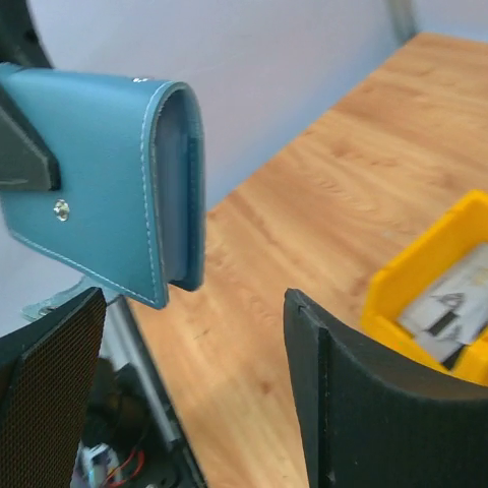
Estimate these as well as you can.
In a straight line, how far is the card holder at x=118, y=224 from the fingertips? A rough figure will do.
0.04 meters
